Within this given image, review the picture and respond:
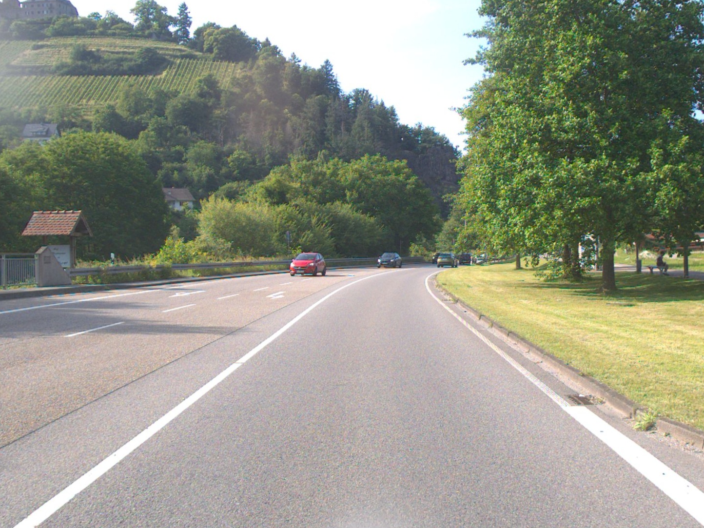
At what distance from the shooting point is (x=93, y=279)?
34545 millimetres

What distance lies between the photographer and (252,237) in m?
65.7

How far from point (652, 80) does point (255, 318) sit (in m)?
16.8

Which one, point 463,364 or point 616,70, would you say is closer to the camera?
point 463,364

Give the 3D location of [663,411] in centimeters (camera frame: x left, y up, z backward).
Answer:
(-284, -129, -704)

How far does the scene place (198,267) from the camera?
47.2 meters

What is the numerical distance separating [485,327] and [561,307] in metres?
6.27

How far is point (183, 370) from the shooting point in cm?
1044

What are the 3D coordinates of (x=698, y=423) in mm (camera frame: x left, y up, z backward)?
(-2939, -1293, -6536)

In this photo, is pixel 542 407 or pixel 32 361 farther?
pixel 32 361

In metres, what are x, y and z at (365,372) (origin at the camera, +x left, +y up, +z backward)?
(-0.17, -1.34, -10.27)

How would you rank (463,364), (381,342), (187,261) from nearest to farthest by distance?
(463,364), (381,342), (187,261)

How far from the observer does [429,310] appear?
839 inches

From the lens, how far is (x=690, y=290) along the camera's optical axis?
88.9 feet

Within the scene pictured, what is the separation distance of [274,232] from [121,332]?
60054 mm

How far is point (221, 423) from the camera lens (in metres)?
7.24

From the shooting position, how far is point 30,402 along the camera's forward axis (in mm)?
8203

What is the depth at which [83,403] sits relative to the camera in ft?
26.8

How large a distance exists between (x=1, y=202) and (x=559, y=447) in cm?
5962

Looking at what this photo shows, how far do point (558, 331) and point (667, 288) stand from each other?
18042 millimetres

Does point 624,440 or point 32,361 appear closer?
point 624,440

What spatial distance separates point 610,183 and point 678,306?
17.1 ft

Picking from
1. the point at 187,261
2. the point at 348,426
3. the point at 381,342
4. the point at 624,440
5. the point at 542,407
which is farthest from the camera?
the point at 187,261
